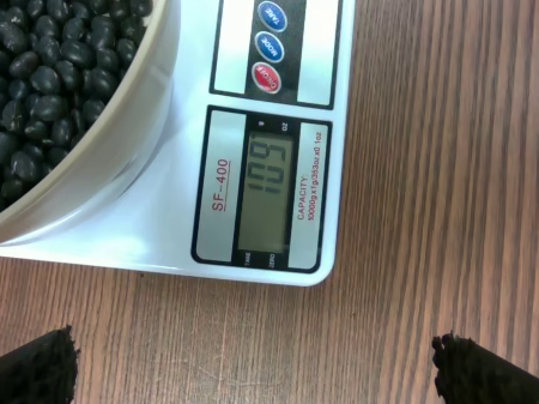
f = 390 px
### Any idea how wide the display at (268,148) is (mm)? Leave out the unit.
19

### real length of the display at (268,148) (mm)? Leave out the unit.
51

### Next: the round white bowl at (116,144) or the scale at (225,210), which is closer to the camera?
round white bowl

